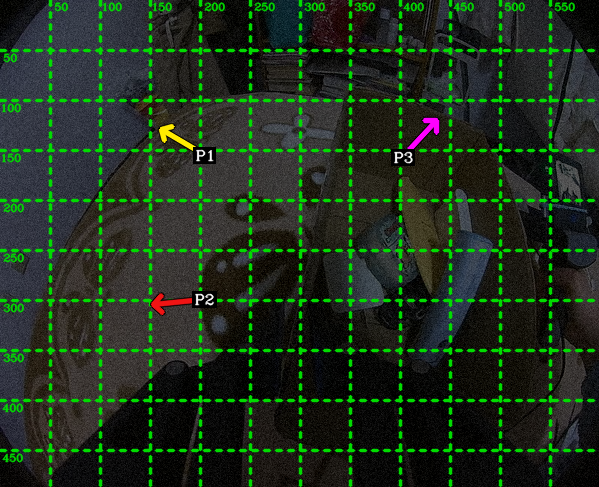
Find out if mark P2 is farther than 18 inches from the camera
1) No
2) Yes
1

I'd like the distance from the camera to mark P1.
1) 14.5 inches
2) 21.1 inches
1

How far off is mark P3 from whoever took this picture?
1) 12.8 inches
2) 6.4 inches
2

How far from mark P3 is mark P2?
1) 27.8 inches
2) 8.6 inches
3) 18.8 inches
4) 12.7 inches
4

